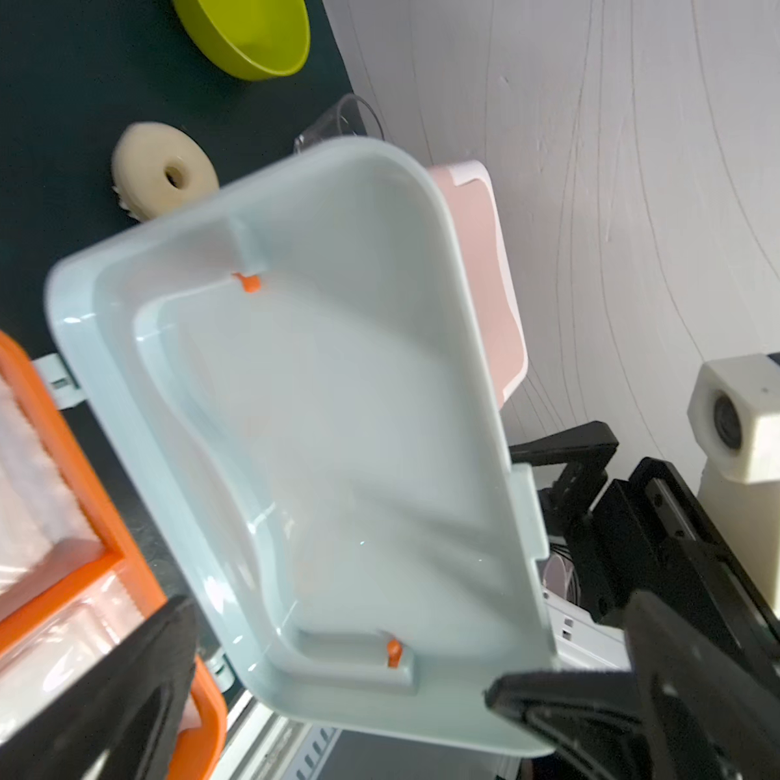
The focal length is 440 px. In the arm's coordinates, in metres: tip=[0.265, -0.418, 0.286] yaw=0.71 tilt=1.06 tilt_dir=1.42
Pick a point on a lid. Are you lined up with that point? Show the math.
Lid: at (294, 402)
Going straight down, the gripper lands at: (118, 535)
Gap right in the picture ≈ 0.028 m
Gap up in the picture ≈ 0.052 m
Picture right, in the arm's axes = (cos(yaw), sin(yaw)) = (cos(0.71), sin(0.71)) = (0.758, 0.652)
Picture up, in the arm's axes = (-sin(yaw), cos(yaw)) = (-0.652, 0.758)
Move = gap right × picture right + gap up × picture up = 0.028 × (0.758, 0.652) + 0.052 × (-0.652, 0.758) = (-0.013, 0.058) m
Goal = tip + move = (0.265, -0.418) + (-0.013, 0.058) = (0.252, -0.360) m
Length of the move = √((-0.013)² + 0.058²) = 0.059 m
Lined up (within 0.02 m)? 0.059 ≥ 0.02, so no
